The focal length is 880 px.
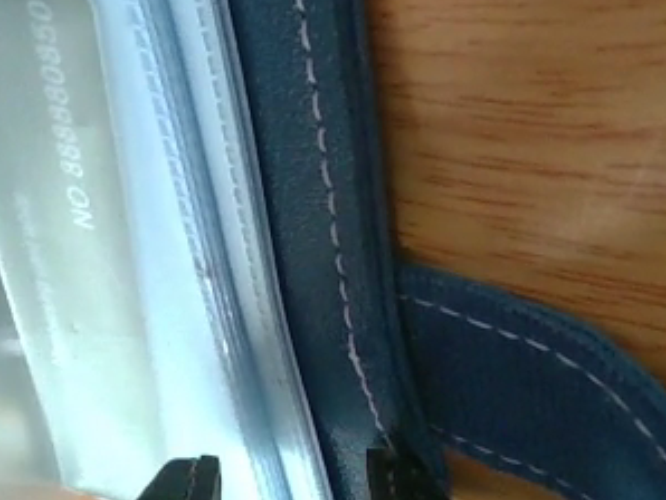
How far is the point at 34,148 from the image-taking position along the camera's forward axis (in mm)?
87

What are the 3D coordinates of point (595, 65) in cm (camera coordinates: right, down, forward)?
(1.7, -1.2, 5.7)

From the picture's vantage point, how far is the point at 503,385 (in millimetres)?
76

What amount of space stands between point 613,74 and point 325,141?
0.92 inches

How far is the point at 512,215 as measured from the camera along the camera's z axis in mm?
69

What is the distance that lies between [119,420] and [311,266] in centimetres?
4.6

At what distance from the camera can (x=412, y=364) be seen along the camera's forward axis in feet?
0.270

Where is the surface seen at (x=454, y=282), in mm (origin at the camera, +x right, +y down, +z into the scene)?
(10, 3, 75)

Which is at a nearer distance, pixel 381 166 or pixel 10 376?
pixel 381 166

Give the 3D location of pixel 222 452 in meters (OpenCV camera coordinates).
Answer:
(-0.013, 0.023, 0.101)

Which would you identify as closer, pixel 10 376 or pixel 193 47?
pixel 193 47

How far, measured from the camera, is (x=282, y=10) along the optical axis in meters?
0.065

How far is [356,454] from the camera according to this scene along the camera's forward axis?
92mm

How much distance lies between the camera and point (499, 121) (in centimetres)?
6.4

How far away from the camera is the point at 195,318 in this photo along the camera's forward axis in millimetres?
89

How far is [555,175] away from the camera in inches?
2.52

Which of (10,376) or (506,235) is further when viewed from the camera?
(10,376)

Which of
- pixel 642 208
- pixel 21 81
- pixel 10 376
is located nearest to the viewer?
pixel 642 208

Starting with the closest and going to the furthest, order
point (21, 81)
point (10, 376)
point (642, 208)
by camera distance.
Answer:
point (642, 208) → point (21, 81) → point (10, 376)

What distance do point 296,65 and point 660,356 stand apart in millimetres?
35

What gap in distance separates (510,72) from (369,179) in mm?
16

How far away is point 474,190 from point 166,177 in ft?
0.092
